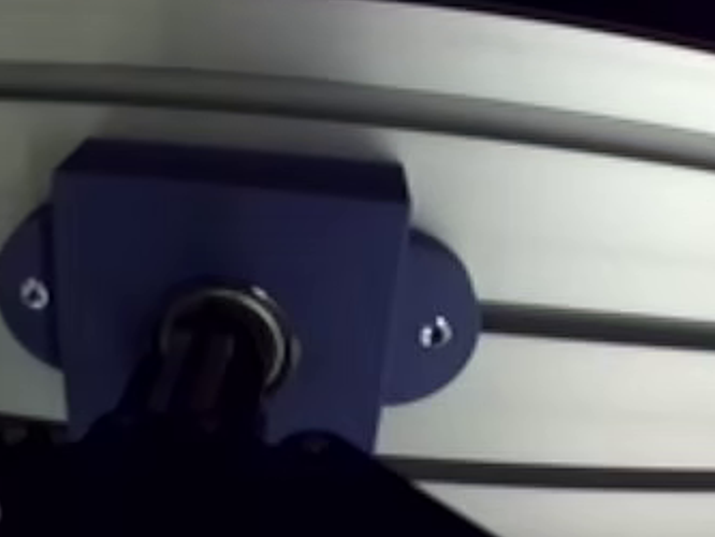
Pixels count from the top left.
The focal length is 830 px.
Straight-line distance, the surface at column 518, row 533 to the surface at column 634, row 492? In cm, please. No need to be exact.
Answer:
Approx. 4 cm
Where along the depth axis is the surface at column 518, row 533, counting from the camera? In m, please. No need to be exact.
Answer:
Approx. 0.24 m
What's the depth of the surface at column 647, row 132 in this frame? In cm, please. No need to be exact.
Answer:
Approx. 19 cm
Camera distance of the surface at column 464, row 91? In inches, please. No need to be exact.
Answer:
Approx. 7 in
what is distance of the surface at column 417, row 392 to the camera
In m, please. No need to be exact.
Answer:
Approx. 0.20 m
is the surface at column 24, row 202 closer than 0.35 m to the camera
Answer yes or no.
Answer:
Yes
